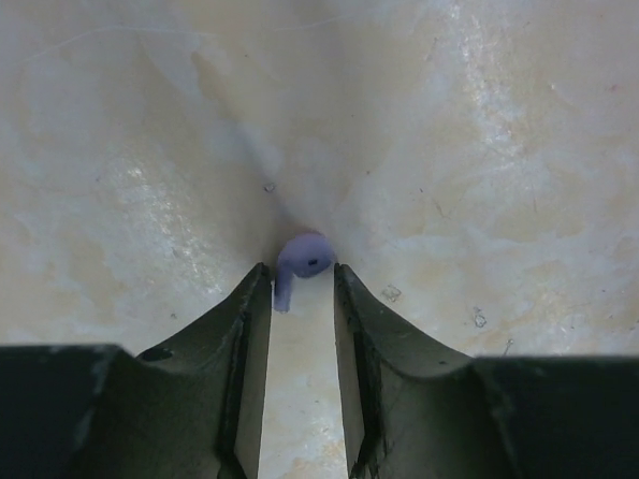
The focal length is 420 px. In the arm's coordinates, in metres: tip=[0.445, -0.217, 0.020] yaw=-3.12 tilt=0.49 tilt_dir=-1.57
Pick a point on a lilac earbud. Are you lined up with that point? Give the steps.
Lilac earbud: pixel (306, 256)
Spot straight below the gripper: (303, 275)
Error right in the picture ≈ 0.001 m
Error up in the picture ≈ 0.009 m
Picture right, in the arm's axes = (cos(yaw), sin(yaw)) = (cos(-3.12), sin(-3.12)) = (-1.000, -0.022)
Picture up, in the arm's axes = (-sin(yaw), cos(yaw)) = (0.022, -1.000)
Move = error right · picture right + error up · picture up = 0.001 · (-1.000, -0.022) + 0.009 · (0.022, -1.000) = (-0.001, -0.009) m
New position = tip + move = (0.445, -0.217) + (-0.001, -0.009) = (0.444, -0.226) m
Length of the move = √((-0.001)² + (-0.009)²) = 0.009 m
Lined up (within 0.02 m)? 0.009 < 0.02, so yes
